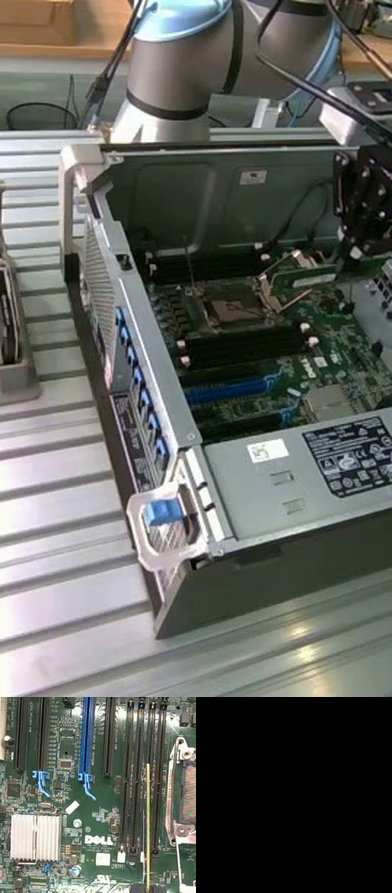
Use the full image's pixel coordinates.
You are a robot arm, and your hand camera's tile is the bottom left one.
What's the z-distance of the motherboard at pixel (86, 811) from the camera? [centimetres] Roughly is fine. 27 cm
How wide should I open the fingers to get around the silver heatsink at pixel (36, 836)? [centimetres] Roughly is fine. 5 cm
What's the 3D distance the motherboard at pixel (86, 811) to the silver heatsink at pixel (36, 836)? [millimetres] 51 mm
